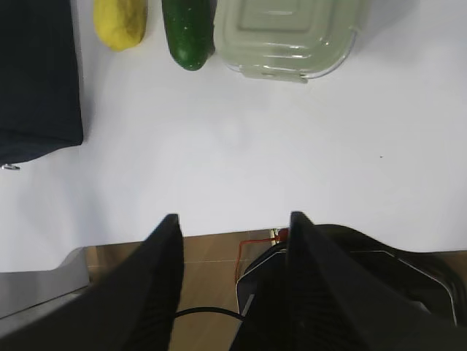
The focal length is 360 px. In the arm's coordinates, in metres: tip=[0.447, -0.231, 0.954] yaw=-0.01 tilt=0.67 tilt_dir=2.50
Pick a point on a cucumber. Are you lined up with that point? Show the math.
Cucumber: pixel (187, 32)
Going straight down, the gripper lands at: (355, 183)
Error right in the image ≈ -0.129 m
Error up in the image ≈ 0.125 m
Image right, in the arm's axes = (cos(yaw), sin(yaw)) = (cos(-0.01), sin(-0.01)) = (1.000, -0.010)
Image up, in the arm's axes = (-sin(yaw), cos(yaw)) = (0.010, 1.000)
Move = error right · image right + error up · image up = -0.129 · (1.000, -0.010) + 0.125 · (0.010, 1.000) = (-0.128, 0.126) m
Target = tip + move = (0.447, -0.231) + (-0.128, 0.126) = (0.319, -0.105) m
Length of the move = √((-0.128)² + 0.126²) = 0.180 m
Lined up (within 0.02 m)? 0.180 ≥ 0.02, so no
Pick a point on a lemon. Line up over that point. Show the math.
Lemon: pixel (120, 23)
Going straight down, the gripper lands at: (355, 183)
Error right in the image ≈ -0.216 m
Error up in the image ≈ 0.148 m
Image right, in the arm's axes = (cos(yaw), sin(yaw)) = (cos(-0.01), sin(-0.01)) = (1.000, -0.010)
Image up, in the arm's axes = (-sin(yaw), cos(yaw)) = (0.010, 1.000)
Move = error right · image right + error up · image up = -0.216 · (1.000, -0.010) + 0.148 · (0.010, 1.000) = (-0.215, 0.150) m
Target = tip + move = (0.447, -0.231) + (-0.215, 0.150) = (0.232, -0.081) m
Length of the move = √((-0.215)² + 0.150²) = 0.262 m
Lined up before moving (within 0.02 m)? 0.262 ≥ 0.02, so no
